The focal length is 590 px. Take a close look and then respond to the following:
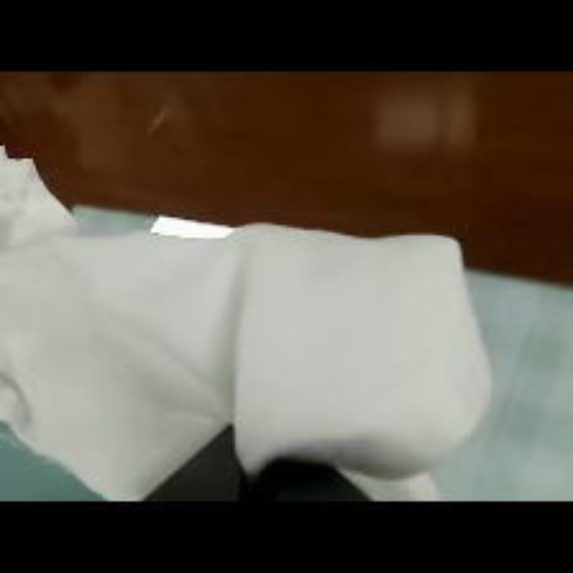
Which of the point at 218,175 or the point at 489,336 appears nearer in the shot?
the point at 489,336

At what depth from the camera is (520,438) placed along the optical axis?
1.856 feet

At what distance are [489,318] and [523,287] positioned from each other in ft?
0.155

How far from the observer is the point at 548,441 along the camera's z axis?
0.556 m

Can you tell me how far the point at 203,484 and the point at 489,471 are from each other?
50.1 cm

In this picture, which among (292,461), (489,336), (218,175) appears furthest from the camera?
(218,175)

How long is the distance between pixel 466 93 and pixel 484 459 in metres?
0.384

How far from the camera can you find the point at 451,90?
0.638m

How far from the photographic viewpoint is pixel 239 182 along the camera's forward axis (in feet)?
2.761

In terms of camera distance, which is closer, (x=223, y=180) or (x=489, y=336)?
(x=489, y=336)

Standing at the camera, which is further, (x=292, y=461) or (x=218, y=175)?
(x=218, y=175)

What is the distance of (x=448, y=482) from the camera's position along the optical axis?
571mm

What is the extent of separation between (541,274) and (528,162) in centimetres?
12.5

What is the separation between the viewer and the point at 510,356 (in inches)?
23.53

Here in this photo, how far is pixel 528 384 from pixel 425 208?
9.70 inches

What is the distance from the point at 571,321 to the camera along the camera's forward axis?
0.587 meters

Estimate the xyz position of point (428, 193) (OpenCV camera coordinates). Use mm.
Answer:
(219, -153, 714)

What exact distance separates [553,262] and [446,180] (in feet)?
0.510

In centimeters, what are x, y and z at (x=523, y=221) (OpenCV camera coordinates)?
(30.7, -10.9, 65.9)

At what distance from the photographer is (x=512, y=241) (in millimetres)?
654

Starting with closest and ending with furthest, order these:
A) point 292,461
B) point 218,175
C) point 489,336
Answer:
point 292,461, point 489,336, point 218,175

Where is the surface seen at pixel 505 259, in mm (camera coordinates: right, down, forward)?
(284, -65, 650)

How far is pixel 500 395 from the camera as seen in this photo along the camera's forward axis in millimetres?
588
